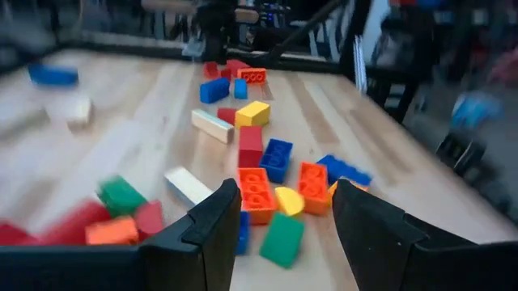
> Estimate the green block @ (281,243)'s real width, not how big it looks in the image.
Roughly 2.8 centimeters
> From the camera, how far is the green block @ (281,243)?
Roughly 21.6 centimeters
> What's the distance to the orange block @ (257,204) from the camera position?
Roughly 23.3 centimeters
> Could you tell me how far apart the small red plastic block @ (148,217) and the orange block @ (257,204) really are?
Roughly 9.0 centimeters
